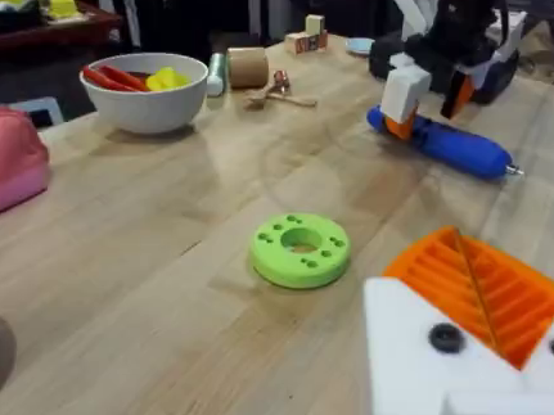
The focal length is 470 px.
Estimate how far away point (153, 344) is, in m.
0.345
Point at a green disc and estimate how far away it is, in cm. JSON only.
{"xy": [301, 247], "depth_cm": 44.0}
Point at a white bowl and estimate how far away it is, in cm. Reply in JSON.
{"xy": [149, 112], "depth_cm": 55.8}
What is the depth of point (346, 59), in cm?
93.1
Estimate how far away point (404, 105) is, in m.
0.537
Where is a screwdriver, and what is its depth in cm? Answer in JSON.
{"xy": [467, 150], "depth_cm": 56.1}
